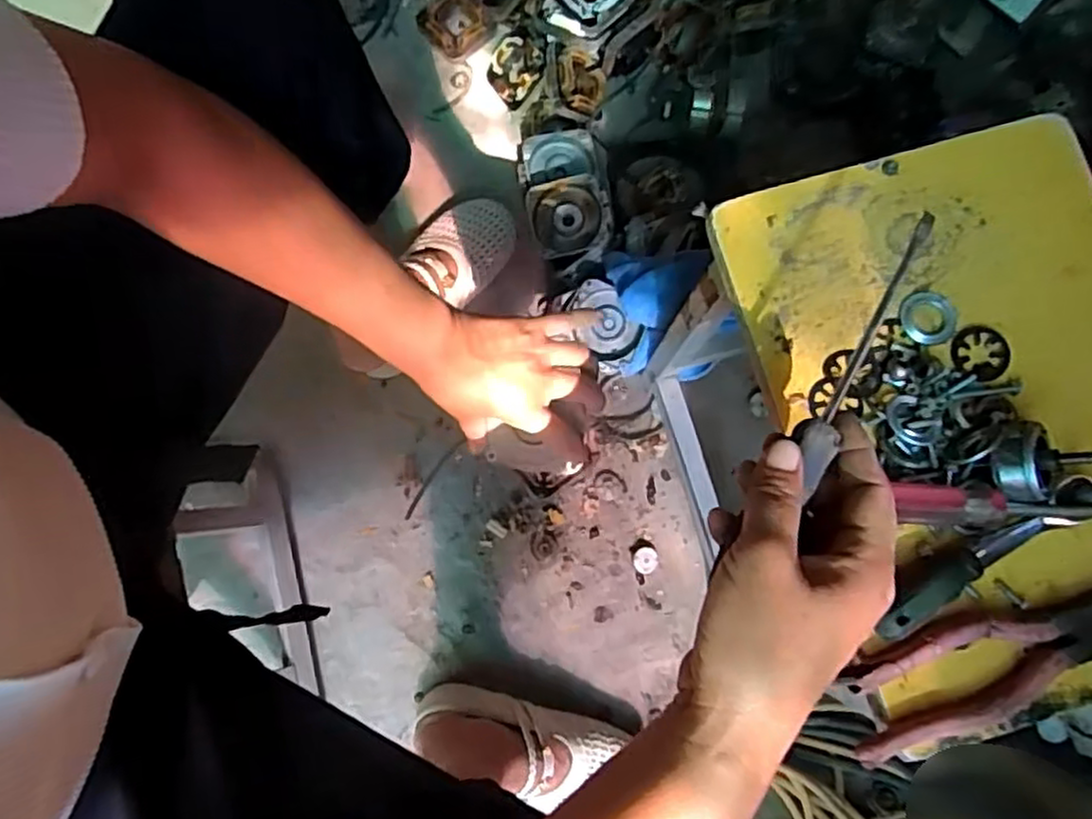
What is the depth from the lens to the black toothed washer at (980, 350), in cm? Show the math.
Edges: (949, 353), (1011, 353)
Real span parallel to the image plane ~ 3.6 cm
Span in the image = 1011 - 949 = 62 px
Focal length ~ 720 px
Distance = focal length * real span / span in the image = 720 * 3.6 / 62 = 41.8 cm
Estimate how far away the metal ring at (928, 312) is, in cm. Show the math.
Edges: (898, 318), (957, 318)
Real span parallel to the image plane ~ 3.5 cm
Span in the image = 957 - 898 = 59 px
Distance = focal length * real span / span in the image = 720 * 3.5 / 59 = 42.7 cm
